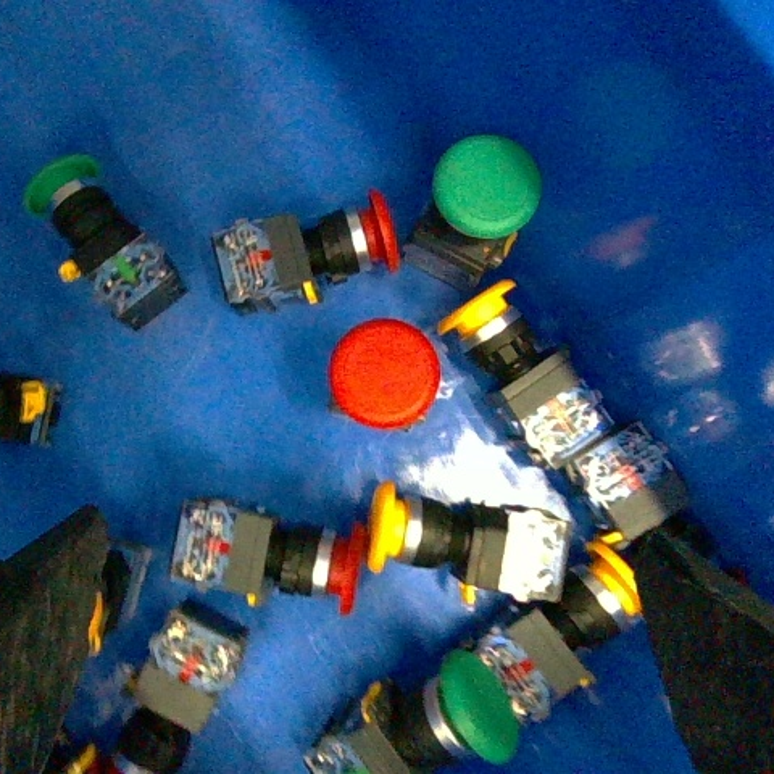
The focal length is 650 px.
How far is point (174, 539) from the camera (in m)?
0.262
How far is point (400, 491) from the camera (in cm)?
27.6
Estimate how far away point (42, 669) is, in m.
0.083
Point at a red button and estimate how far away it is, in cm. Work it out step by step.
Position in the image: (384, 366)
Edge pixels: (329, 374), (439, 374)
Size in pixels = 439 − 329 = 110 px
Physical size ≈ 3.7 cm
Distance = focal length × physical size ÷ size in pixels = 650 × 3.7 ÷ 110 = 21.9 cm
